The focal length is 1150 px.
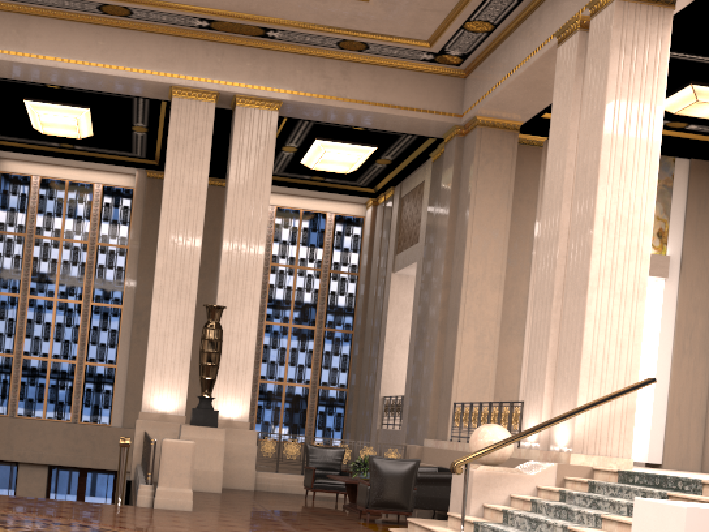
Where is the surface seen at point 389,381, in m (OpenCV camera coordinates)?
(0.72, 2.40, 23.87)

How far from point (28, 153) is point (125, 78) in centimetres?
694

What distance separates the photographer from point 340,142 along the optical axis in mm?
22006

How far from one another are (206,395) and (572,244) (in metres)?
6.24

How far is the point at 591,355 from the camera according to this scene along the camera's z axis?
42.4 ft

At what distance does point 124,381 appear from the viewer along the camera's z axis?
976 inches

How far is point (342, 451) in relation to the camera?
1775 cm

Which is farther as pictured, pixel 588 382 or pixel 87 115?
pixel 87 115

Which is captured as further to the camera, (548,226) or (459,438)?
(459,438)

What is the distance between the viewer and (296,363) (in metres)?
26.2

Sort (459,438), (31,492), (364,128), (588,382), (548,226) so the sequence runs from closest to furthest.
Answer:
(588,382) → (548,226) → (459,438) → (364,128) → (31,492)

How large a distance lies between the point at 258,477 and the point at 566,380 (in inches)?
265

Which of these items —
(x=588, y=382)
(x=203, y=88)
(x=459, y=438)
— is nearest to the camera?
(x=588, y=382)

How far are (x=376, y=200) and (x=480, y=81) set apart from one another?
7.73 metres

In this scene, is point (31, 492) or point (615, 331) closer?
point (615, 331)

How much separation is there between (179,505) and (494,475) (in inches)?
142

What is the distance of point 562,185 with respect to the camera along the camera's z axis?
46.8 feet

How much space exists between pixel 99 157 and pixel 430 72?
28.5ft

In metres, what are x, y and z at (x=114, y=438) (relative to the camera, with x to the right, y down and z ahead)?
(-5.16, 3.68, 24.18)

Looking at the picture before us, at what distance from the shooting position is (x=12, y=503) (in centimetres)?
1167

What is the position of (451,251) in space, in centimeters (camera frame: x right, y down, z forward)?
(161, -23, 1948)

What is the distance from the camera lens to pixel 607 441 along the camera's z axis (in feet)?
42.1

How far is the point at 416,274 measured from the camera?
2200cm
